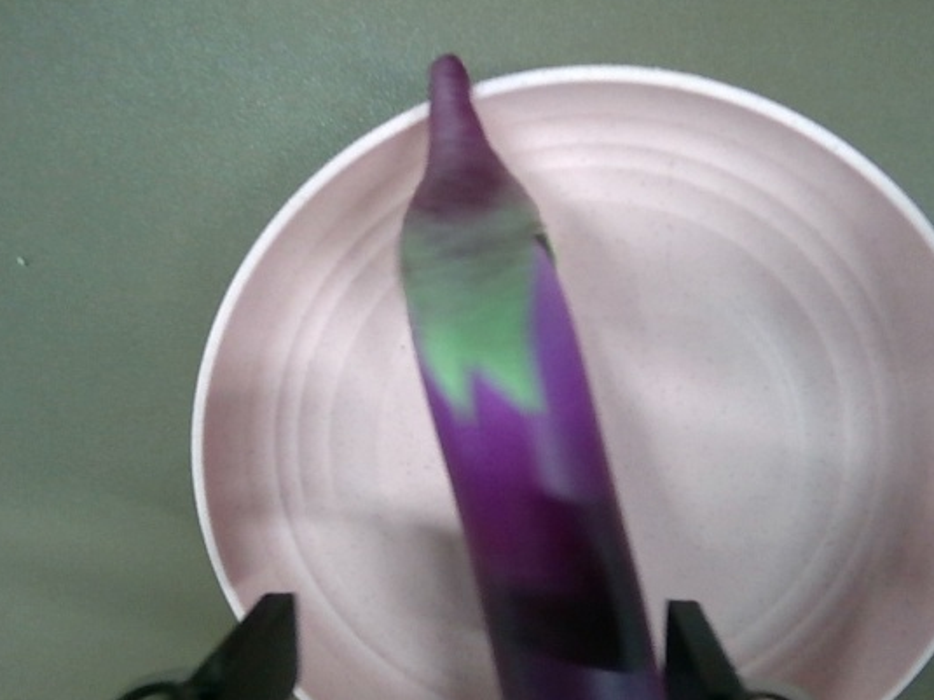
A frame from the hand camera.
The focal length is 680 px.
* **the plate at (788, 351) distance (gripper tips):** 107 mm
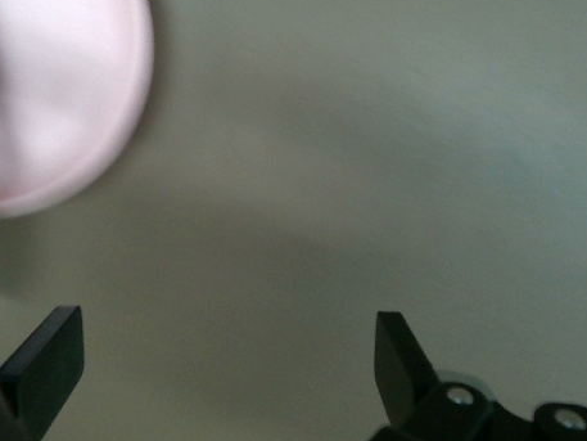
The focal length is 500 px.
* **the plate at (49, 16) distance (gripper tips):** 201 mm
